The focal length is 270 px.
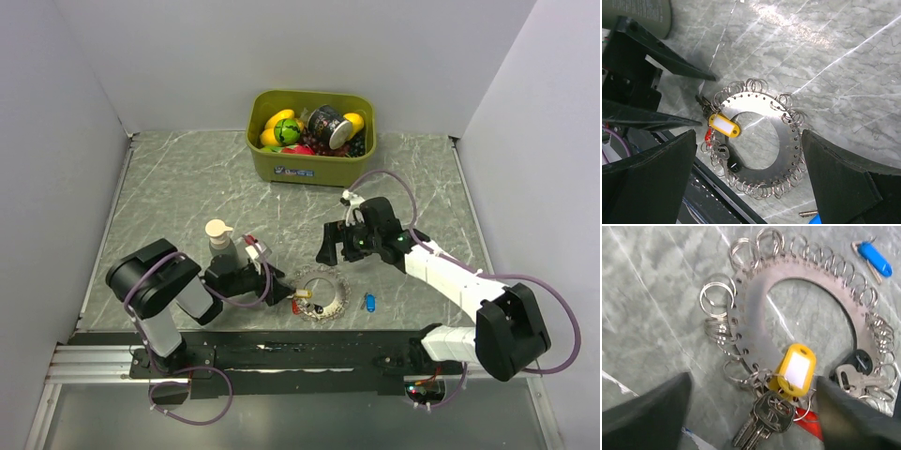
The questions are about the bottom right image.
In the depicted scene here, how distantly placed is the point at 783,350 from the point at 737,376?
0.04m

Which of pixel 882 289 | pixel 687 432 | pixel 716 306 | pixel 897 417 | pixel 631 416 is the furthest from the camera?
pixel 882 289

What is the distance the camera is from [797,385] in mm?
169

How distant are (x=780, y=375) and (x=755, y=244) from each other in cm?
11.9

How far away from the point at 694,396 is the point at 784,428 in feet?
0.19

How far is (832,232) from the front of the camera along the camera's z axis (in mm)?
282

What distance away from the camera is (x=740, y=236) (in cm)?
22.7

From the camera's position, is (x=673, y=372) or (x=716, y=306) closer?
(x=673, y=372)

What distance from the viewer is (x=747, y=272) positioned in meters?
0.21

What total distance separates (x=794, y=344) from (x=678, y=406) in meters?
0.10

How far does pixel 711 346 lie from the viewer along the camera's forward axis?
175 mm

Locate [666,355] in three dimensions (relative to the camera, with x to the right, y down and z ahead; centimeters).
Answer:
(-5.0, 1.0, 16.2)

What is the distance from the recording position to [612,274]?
0.558 ft

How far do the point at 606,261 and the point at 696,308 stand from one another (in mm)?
61

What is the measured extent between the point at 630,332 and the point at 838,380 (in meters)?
0.14

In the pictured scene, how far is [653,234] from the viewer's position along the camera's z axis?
7.64 inches

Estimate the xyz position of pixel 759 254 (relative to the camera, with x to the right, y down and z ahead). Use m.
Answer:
(0.006, -0.068, 0.226)

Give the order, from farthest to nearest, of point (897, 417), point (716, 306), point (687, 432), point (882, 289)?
point (882, 289) > point (897, 417) > point (716, 306) > point (687, 432)

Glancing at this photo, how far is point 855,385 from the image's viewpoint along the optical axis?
7.86 inches

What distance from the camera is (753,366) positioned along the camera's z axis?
0.18 metres

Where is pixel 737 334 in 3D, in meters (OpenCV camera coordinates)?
(-0.010, -0.003, 0.187)

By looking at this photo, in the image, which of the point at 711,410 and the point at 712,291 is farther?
the point at 712,291

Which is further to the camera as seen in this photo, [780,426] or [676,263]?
[676,263]
